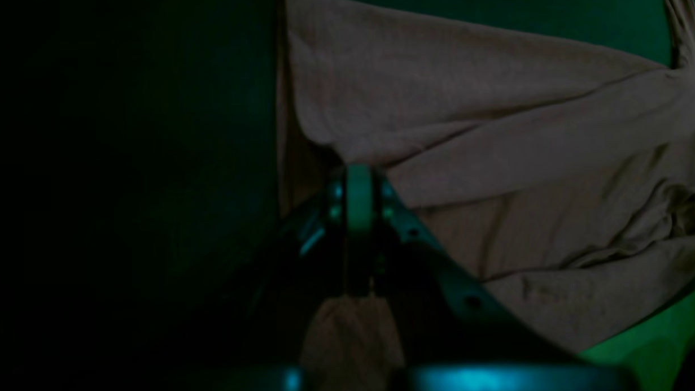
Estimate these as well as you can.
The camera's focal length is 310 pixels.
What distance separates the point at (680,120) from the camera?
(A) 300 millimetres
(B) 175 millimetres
A

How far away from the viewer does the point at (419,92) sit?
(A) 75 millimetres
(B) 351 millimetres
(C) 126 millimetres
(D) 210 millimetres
D

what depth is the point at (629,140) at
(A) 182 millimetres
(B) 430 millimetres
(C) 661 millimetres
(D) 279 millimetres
D

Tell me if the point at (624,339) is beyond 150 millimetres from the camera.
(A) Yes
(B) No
A

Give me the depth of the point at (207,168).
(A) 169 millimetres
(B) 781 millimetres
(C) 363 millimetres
A

